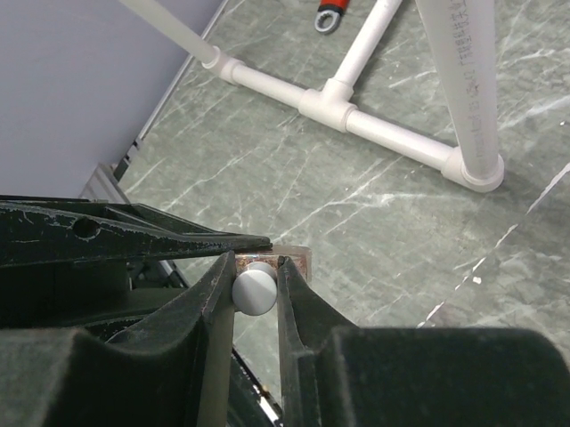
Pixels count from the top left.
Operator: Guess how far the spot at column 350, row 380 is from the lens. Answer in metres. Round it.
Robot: about 0.03 metres
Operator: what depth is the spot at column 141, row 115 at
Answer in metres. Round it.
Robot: about 0.68 metres
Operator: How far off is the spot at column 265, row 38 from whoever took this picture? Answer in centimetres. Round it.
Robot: about 55 centimetres
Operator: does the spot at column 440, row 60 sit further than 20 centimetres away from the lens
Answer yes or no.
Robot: no
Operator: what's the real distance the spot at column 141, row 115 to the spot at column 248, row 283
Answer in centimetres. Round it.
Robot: about 64 centimetres
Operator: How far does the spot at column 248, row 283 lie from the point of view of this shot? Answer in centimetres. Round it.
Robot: about 13 centimetres
